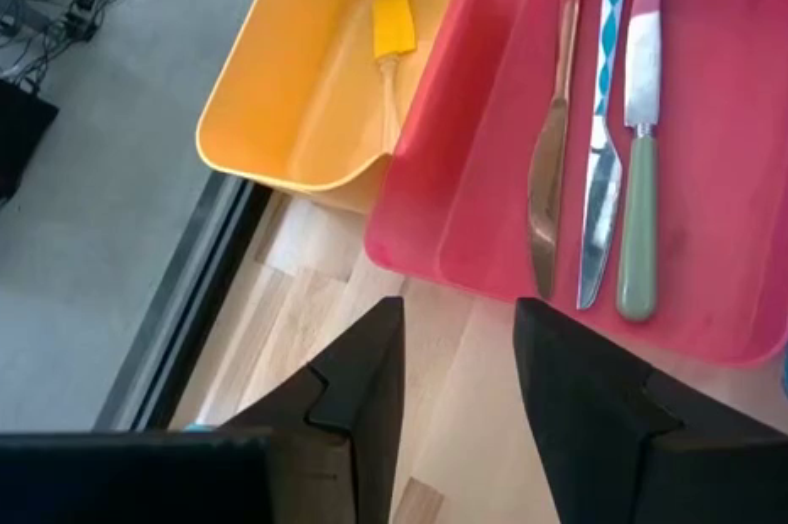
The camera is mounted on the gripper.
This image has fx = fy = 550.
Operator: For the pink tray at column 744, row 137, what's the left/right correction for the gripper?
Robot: 15.9 cm right.
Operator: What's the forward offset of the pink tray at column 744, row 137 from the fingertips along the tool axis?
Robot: 17.9 cm.
